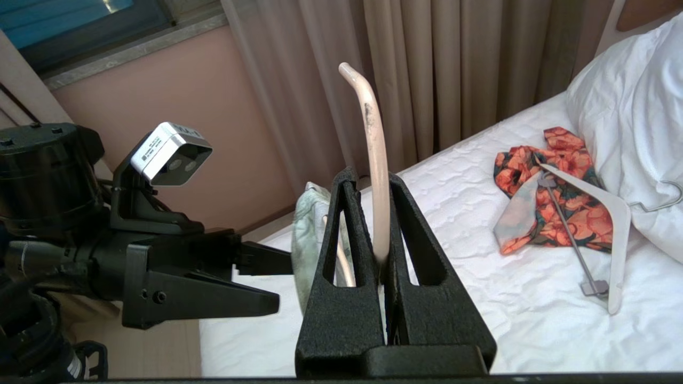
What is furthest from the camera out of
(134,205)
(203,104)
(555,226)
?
(203,104)

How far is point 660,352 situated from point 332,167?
159.8 centimetres

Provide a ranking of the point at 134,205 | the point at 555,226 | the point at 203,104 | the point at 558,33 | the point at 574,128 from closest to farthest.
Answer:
1. the point at 134,205
2. the point at 555,226
3. the point at 574,128
4. the point at 203,104
5. the point at 558,33

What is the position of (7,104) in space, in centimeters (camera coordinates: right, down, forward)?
(-112.7, -30.1, 114.0)

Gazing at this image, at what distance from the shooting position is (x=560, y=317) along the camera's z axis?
28.92 inches

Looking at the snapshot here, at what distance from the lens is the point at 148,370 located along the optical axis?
1.530 m

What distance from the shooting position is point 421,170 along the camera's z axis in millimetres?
1154

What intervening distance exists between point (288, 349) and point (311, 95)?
4.251 ft

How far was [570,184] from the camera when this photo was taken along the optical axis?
0.926 metres

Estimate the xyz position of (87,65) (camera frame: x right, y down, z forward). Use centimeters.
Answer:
(-93.9, -47.0, 124.2)

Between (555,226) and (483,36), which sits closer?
(555,226)

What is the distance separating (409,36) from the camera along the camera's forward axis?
5.365 ft

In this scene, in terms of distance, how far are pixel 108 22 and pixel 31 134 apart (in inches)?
56.92

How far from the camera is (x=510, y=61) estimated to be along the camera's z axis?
6.040 feet

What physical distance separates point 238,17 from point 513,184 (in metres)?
1.224

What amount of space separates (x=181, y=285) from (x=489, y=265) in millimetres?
818

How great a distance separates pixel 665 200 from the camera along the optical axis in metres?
0.749

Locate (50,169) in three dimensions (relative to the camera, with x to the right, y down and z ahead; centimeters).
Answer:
(-20.3, -1.7, 23.5)

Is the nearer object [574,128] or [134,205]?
[134,205]

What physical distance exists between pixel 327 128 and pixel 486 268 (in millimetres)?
1257

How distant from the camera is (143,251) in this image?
0.206 metres

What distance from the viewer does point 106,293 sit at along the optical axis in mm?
241

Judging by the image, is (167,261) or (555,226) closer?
(167,261)
